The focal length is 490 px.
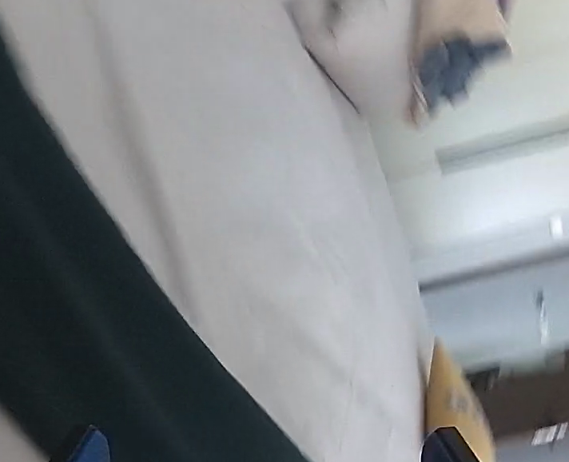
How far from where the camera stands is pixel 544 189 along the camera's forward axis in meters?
2.24

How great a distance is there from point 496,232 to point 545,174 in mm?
400

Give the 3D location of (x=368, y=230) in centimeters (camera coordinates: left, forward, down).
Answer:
(-18.5, 108.2, -0.3)

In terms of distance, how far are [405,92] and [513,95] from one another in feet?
4.47

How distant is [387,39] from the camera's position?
3.353 ft

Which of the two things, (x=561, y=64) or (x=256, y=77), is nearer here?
(x=256, y=77)

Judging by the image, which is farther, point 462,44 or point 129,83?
point 462,44

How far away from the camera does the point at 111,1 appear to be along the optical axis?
1.196ft

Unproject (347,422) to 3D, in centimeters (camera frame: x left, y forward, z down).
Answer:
(-7.9, 56.7, 23.1)

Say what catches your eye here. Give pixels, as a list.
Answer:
- dark green garment (56, 267)

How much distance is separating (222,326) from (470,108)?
2.30 metres

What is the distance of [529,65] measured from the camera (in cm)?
216.8

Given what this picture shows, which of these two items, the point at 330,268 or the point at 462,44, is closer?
the point at 330,268

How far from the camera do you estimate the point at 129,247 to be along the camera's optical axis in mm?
280

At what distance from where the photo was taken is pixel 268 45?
0.77 metres

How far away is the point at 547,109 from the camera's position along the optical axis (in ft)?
7.12

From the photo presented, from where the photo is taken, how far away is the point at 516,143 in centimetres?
226.2

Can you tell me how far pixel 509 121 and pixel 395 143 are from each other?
1.981 feet
